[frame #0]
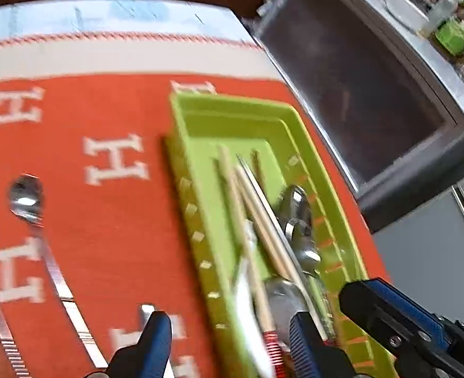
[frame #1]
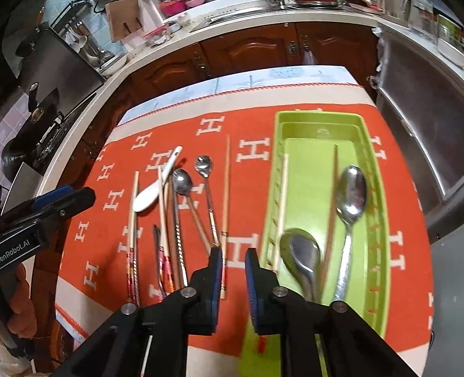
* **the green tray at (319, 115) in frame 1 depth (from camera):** 22.6 centimetres
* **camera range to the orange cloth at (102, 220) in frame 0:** 20.8 centimetres
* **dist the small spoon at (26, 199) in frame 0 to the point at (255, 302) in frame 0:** 17.0 centimetres
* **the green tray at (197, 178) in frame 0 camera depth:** 20.9 centimetres
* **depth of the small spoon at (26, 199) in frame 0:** 18.3 centimetres
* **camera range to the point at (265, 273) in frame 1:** 9.2 centimetres
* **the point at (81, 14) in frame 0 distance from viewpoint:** 32.9 centimetres
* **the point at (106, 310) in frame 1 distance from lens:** 21.1 centimetres
